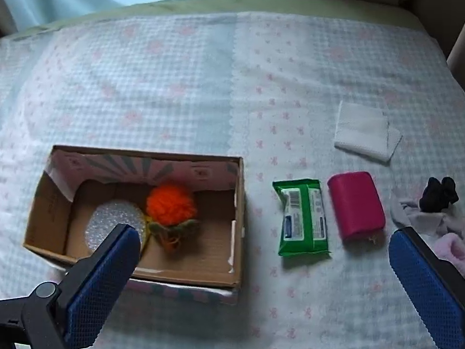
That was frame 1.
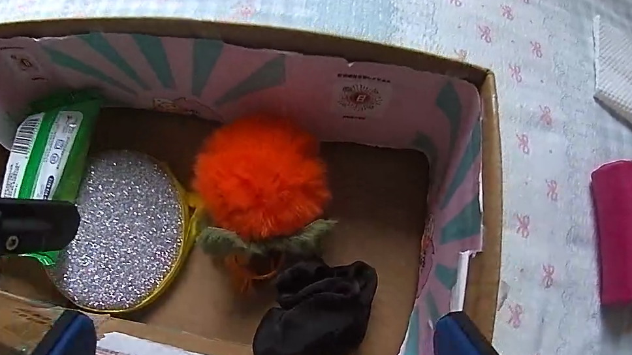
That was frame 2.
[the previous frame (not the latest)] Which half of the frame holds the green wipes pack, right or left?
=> Right.
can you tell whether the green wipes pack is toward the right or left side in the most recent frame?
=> Left.
